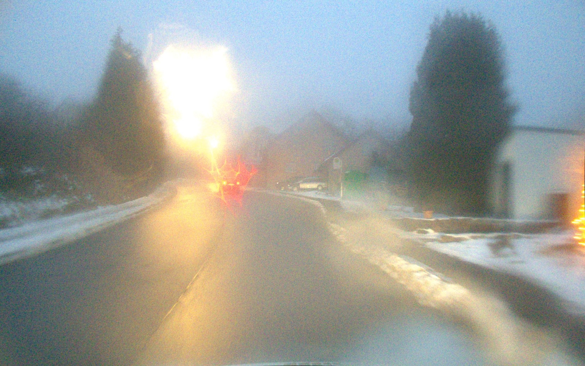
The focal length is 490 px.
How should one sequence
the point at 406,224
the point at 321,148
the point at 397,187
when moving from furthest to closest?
the point at 321,148 > the point at 397,187 > the point at 406,224

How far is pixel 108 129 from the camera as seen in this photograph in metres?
32.9

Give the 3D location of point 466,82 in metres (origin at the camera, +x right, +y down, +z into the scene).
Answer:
(7.39, -4.03, 21.42)

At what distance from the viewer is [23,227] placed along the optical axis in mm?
13806

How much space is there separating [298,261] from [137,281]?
3.23m

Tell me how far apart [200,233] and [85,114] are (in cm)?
2297

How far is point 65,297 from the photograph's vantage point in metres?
6.50

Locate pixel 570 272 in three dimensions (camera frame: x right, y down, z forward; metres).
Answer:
(4.31, 1.40, 7.78)

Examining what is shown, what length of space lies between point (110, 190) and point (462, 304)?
67.0ft

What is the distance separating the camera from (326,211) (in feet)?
78.1

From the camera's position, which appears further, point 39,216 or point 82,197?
point 82,197

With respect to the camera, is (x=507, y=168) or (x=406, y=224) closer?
(x=406, y=224)

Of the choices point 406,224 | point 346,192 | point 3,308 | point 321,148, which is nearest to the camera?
point 3,308

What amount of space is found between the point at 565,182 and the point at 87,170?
1929cm

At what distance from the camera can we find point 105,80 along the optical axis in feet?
112

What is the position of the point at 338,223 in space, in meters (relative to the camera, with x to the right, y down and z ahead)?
(1.36, 1.37, 16.22)

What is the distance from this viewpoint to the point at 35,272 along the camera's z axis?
26.6 feet

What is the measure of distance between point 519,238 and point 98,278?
9.07 meters

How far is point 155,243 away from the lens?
1198 centimetres

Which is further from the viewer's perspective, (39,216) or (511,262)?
(39,216)

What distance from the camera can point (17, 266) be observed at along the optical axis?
888cm

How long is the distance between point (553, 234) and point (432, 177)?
35.5ft

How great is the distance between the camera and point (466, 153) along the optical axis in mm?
21172
